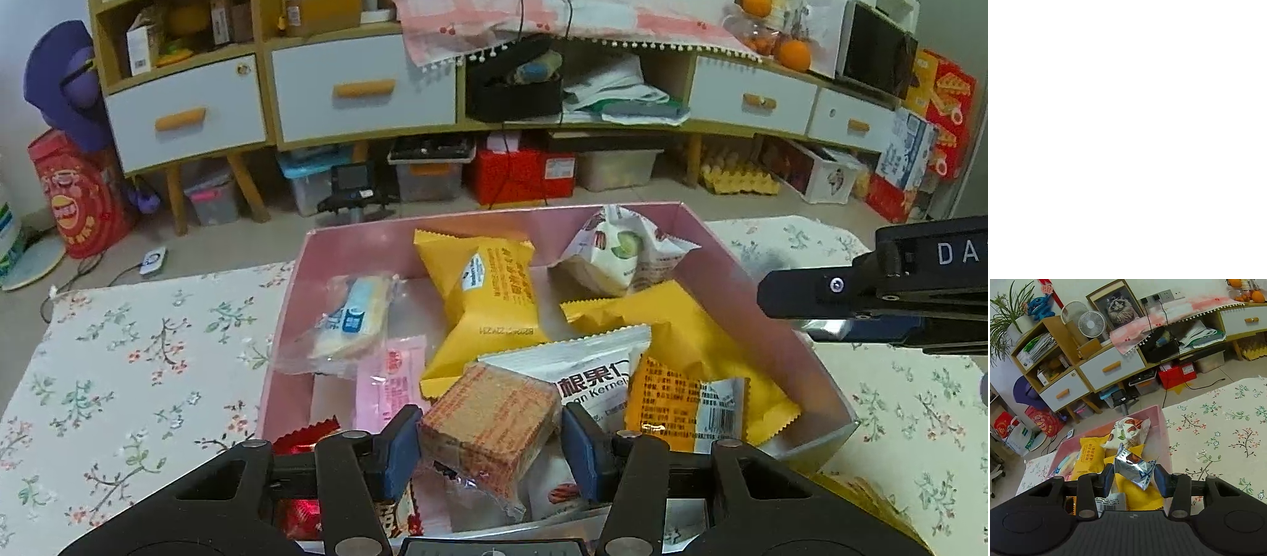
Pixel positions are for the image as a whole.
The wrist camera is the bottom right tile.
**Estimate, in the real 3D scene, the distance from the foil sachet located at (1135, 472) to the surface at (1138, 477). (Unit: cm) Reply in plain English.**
Between the foil sachet located at (1135, 472) and the surface at (1138, 477), the distance is 0.5 cm.

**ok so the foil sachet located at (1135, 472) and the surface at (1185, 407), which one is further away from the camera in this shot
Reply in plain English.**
Between the foil sachet located at (1135, 472) and the surface at (1185, 407), the one lying at greater depth is the surface at (1185, 407).

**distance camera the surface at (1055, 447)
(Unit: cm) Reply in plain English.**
The surface at (1055, 447) appears at a camera distance of 115.7 cm.

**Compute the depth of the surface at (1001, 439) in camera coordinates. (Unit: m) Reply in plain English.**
From where the picture was taken, the surface at (1001, 439) is about 1.327 m away.

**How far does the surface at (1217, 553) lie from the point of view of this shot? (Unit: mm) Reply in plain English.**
The distance from the camera to the surface at (1217, 553) is 29 mm.

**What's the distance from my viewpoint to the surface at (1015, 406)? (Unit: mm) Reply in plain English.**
Looking through the camera, the surface at (1015, 406) is about 1440 mm away.

